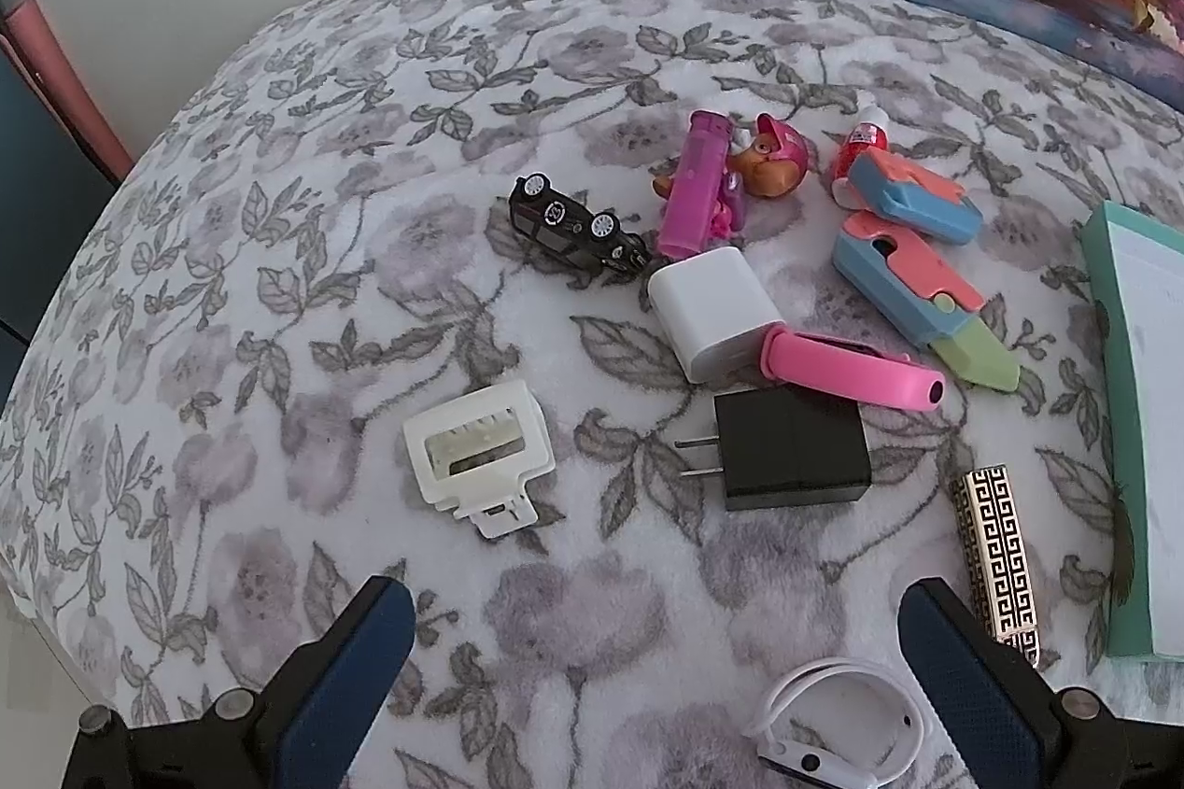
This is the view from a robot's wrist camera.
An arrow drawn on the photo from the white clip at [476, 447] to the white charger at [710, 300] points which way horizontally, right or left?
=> right
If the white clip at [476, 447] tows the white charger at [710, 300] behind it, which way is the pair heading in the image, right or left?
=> left
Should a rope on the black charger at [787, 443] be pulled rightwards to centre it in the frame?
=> no
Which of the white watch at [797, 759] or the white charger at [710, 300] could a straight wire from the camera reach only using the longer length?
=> the white charger
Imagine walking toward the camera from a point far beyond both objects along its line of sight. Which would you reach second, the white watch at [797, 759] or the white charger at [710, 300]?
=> the white watch
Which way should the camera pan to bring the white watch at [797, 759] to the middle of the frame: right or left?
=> right
